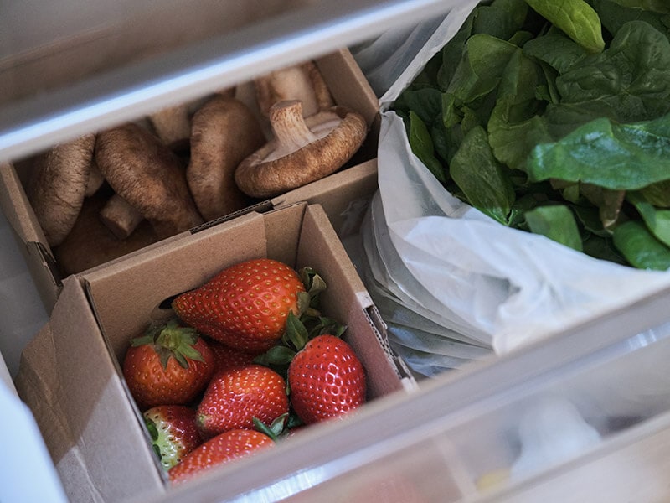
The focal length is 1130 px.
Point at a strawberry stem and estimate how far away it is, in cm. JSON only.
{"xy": [172, 342], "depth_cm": 45.8}
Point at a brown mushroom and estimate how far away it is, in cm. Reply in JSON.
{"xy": [301, 149], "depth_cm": 47.6}
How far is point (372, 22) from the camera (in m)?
0.322
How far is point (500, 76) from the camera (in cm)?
45.2
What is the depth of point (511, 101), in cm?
44.2
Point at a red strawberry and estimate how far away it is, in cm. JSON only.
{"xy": [244, 303], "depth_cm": 45.6}
